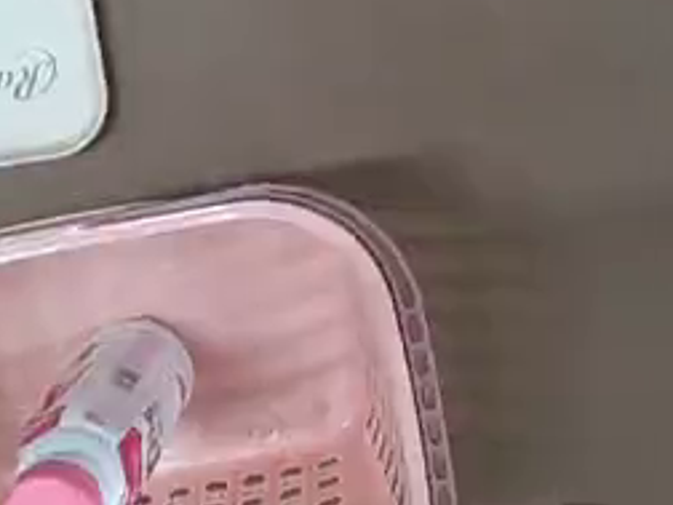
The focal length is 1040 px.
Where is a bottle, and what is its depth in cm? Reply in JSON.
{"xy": [113, 410], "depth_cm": 46.8}
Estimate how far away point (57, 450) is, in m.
0.428
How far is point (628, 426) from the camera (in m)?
0.611
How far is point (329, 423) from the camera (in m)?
0.606
